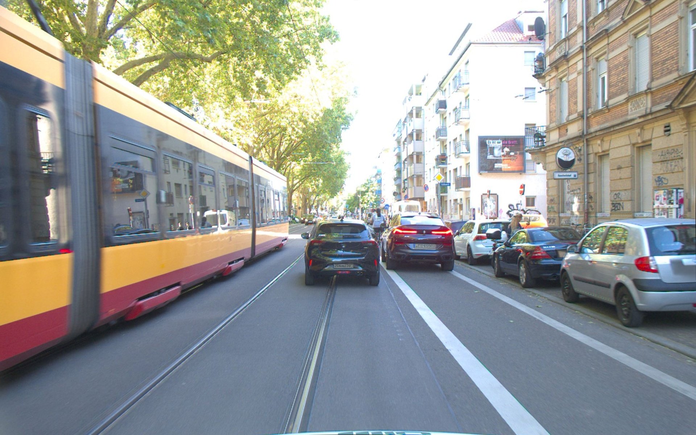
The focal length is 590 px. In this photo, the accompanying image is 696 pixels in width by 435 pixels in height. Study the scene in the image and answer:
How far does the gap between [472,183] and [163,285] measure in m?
40.8

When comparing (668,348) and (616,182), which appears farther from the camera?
(616,182)

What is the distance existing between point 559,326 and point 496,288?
445cm

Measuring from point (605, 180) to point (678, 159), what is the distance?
5.78m

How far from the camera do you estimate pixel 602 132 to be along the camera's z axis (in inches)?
912

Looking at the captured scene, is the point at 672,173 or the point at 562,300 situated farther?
the point at 672,173

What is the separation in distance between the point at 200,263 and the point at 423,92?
6712 centimetres

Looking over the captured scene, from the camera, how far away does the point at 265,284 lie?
44.7 feet

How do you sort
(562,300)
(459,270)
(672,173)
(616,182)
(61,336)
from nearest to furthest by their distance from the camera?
(61,336) < (562,300) < (459,270) < (672,173) < (616,182)

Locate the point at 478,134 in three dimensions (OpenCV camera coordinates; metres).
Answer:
(9.85, -5.99, 46.20)

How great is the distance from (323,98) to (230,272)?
109 ft

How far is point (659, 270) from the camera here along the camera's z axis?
26.6 ft

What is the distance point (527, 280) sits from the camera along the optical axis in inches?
521

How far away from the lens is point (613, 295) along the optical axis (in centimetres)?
905

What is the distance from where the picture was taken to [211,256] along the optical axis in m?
12.0

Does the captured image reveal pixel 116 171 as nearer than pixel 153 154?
Yes

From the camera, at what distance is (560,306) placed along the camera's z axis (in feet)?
34.8

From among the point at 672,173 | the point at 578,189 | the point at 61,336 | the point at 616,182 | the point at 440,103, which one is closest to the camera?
the point at 61,336

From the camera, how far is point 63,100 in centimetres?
619

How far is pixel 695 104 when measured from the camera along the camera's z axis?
1716 cm

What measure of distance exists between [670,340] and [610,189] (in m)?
17.4

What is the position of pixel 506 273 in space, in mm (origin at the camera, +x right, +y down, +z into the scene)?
(4064, 1502, 15556)

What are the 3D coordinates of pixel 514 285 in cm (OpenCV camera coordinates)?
(381, 161, 1386)
